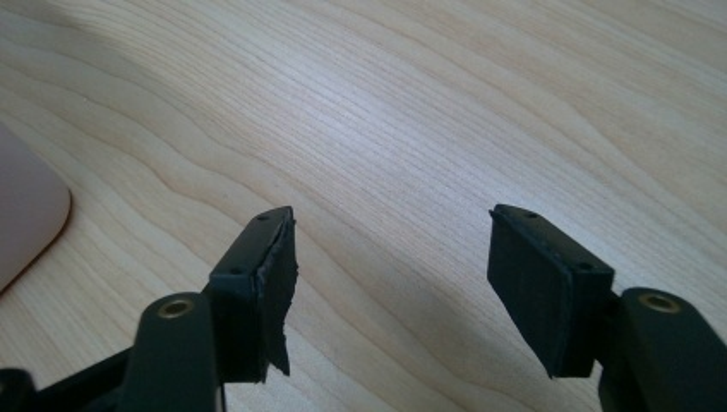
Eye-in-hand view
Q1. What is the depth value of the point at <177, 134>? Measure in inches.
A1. 6in

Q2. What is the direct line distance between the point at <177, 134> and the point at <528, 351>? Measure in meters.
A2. 0.16m

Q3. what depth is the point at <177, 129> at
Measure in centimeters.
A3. 17cm

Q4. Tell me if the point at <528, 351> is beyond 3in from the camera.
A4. yes

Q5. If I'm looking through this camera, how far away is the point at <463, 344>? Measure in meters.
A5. 0.13m

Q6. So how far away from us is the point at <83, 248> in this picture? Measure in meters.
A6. 0.15m

